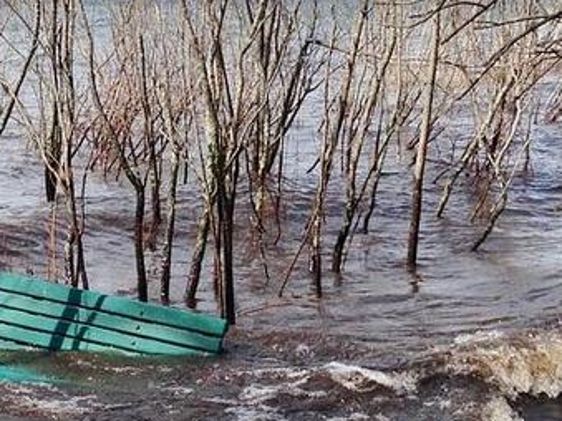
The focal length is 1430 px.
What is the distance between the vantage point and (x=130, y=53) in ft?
47.1

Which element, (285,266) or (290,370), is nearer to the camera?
(290,370)

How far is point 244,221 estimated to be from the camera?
16657mm

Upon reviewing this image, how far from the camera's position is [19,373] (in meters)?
9.33

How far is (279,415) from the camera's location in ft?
28.9

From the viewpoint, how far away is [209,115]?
10.0 meters

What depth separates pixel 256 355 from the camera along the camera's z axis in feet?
33.6

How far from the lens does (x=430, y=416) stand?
28.8 feet

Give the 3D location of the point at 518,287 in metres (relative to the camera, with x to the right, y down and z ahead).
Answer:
(2.13, 0.70, 13.19)

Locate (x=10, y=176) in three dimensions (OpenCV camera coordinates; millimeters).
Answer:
(-4012, -513, 21101)

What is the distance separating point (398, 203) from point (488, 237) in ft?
9.98

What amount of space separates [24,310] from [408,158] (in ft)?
45.8

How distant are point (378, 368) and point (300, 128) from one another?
17.3 metres

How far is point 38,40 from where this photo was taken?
1088 centimetres

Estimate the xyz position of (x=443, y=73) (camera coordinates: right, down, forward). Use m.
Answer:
(2.31, -1.96, 21.15)

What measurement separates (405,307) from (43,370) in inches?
150

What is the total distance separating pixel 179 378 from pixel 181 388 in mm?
210

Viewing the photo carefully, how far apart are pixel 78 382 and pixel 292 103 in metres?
5.24

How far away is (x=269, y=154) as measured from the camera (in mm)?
13078
